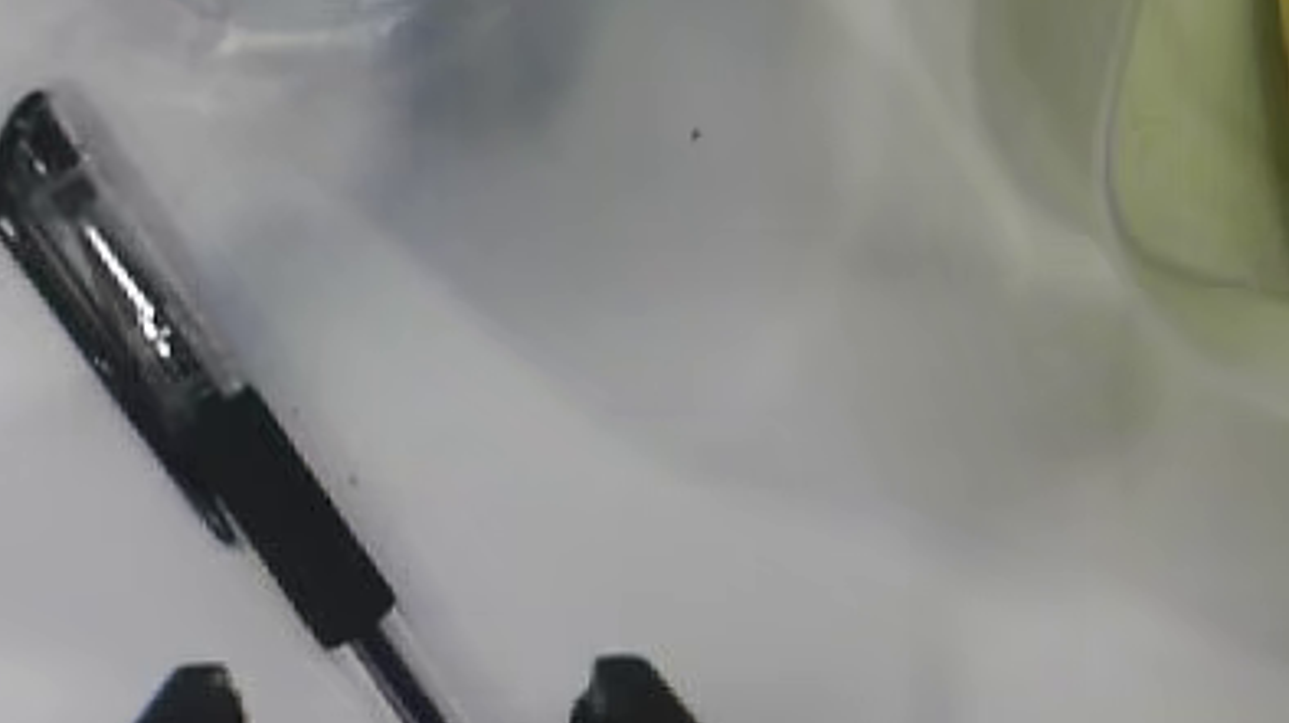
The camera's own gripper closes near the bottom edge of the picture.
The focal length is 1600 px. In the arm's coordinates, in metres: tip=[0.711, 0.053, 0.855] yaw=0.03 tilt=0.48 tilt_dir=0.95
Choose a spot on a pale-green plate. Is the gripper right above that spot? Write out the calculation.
Pale-green plate: at (1146, 109)
Spot straight below the gripper: (216, 570)
Offset right in the picture ≈ 0.132 m
Offset up in the picture ≈ 0.056 m
Picture right, in the arm's axes = (cos(yaw), sin(yaw)) = (cos(0.03), sin(0.03)) = (1.000, 0.030)
Picture up, in the arm's axes = (-sin(yaw), cos(yaw)) = (-0.030, 1.000)
Move = offset right · picture right + offset up · picture up = 0.132 · (1.000, 0.030) + 0.056 · (-0.030, 1.000) = (0.130, 0.060) m
Target = tip + move = (0.711, 0.053) + (0.130, 0.060) = (0.841, 0.113) m
Length of the move = √(0.130² + 0.060²) = 0.143 m
Lined up (within 0.02 m)? 0.143 ≥ 0.02, so no
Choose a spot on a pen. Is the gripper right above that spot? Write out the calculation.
Pen: at (224, 459)
Spot straight below the gripper: (216, 570)
Offset right in the picture ≈ 0.000 m
Offset up in the picture ≈ 0.013 m
Picture right, in the arm's axes = (cos(yaw), sin(yaw)) = (cos(0.03), sin(0.03)) = (1.000, 0.030)
Picture up, in the arm's axes = (-sin(yaw), cos(yaw)) = (-0.030, 1.000)
Move = offset right · picture right + offset up · picture up = 0.000 · (1.000, 0.030) + 0.013 · (-0.030, 1.000) = (0.000, 0.013) m
Target = tip + move = (0.711, 0.053) + (0.000, 0.013) = (0.711, 0.066) m
Length of the move = √(0.000² + 0.013²) = 0.013 m
Lined up (within 0.02 m)? 0.013 < 0.02, so yes
